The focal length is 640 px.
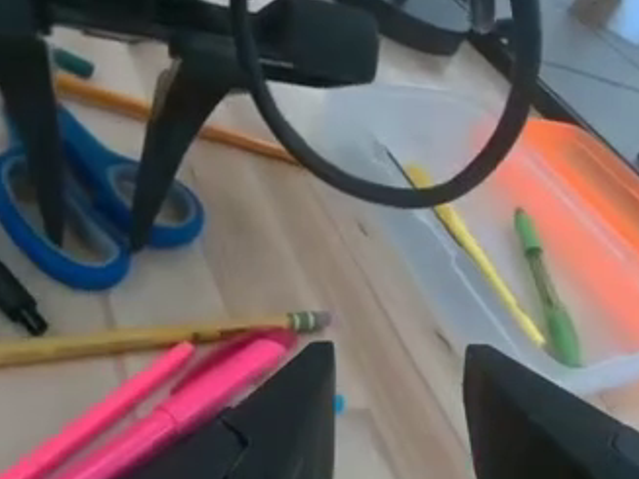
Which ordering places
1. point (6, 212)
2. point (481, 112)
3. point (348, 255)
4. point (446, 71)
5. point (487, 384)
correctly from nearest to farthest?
point (487, 384)
point (6, 212)
point (348, 255)
point (481, 112)
point (446, 71)

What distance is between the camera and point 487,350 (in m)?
0.102

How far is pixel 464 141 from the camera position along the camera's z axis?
43.8 cm

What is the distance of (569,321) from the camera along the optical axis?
0.323 m

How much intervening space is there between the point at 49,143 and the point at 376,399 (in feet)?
0.505

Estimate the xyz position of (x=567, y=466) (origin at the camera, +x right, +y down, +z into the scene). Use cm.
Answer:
(2.7, 2.4, 6.6)

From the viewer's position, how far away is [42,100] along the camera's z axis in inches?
8.65

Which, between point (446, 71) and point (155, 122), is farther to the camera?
point (446, 71)

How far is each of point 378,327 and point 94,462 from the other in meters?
0.140

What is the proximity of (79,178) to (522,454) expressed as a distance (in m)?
0.228

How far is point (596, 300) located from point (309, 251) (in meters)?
0.176

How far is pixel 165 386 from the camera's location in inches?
8.45

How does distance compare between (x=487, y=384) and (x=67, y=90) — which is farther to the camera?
(x=67, y=90)

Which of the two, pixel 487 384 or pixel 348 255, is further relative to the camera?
pixel 348 255

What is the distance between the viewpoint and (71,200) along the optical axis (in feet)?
0.846

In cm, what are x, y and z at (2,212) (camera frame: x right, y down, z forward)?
(-11.5, -1.0, 23.5)

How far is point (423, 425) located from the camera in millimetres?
249

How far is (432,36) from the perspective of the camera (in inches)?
23.62

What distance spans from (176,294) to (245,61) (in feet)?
0.306

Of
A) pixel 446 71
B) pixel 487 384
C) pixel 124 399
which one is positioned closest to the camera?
pixel 487 384

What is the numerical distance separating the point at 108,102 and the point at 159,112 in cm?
9.8

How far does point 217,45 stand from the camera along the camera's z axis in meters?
0.230

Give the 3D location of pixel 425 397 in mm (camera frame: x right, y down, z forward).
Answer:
(44, 66, 261)
